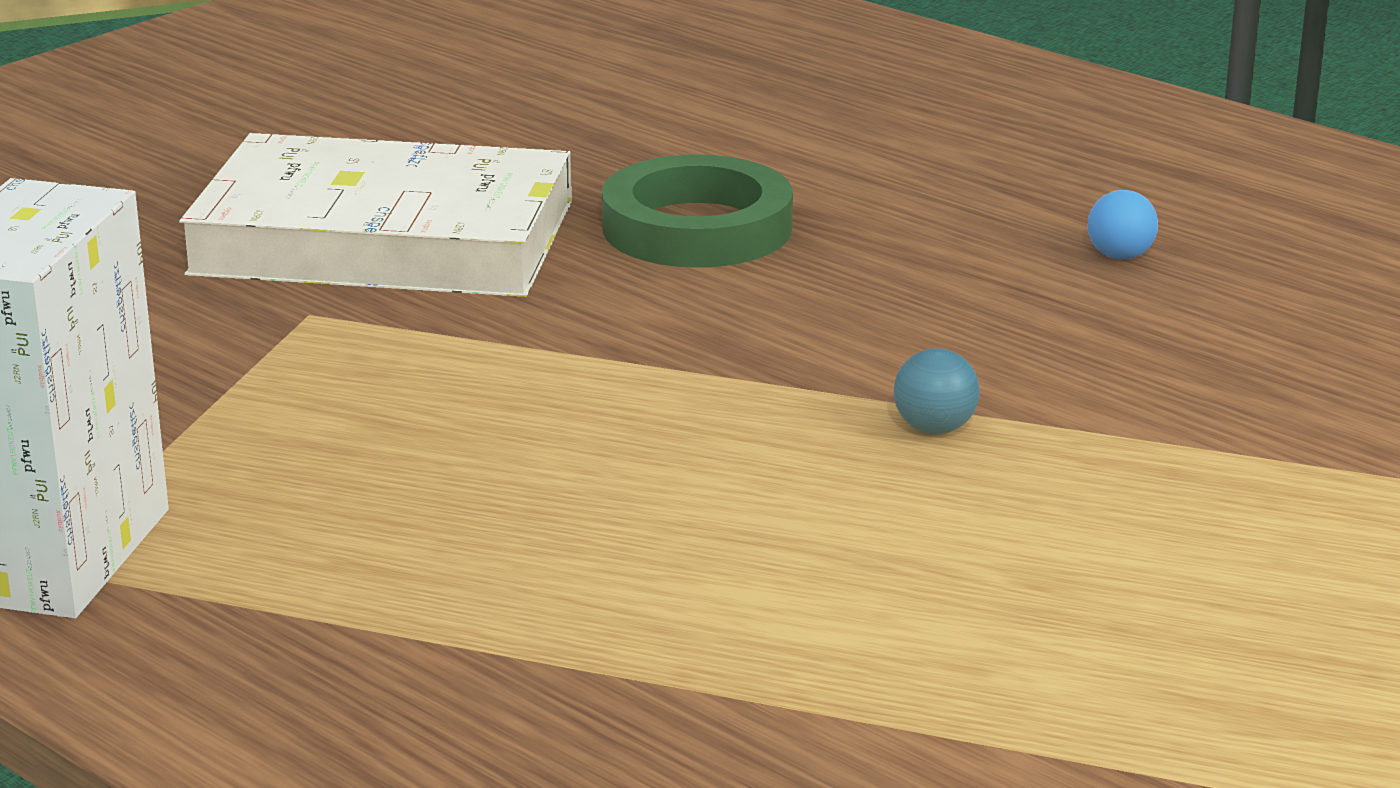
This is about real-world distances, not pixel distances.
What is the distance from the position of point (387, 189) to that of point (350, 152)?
6.3cm

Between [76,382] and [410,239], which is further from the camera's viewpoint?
[410,239]

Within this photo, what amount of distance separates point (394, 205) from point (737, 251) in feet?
0.645

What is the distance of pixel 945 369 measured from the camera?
4.208 feet

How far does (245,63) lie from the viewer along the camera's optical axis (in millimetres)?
1781

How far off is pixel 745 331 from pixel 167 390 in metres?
0.308

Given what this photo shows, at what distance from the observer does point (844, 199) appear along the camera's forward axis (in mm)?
1573

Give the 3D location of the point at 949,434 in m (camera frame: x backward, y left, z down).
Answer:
(-1.306, -0.125, 0.020)

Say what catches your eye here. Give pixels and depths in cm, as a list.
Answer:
- box [73, 395]: 112.3 cm
- ball [936, 391]: 128.0 cm

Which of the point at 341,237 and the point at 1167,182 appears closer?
the point at 341,237

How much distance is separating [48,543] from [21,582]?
1.07 inches

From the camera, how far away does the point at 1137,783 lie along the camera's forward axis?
104.4cm

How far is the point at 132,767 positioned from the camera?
105.2 centimetres

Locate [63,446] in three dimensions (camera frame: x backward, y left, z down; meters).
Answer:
(-1.119, 0.273, 0.023)

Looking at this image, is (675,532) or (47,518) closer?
(47,518)

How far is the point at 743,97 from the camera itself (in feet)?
5.660

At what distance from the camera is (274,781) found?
104.4cm

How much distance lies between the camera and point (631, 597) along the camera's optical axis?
116.8 centimetres
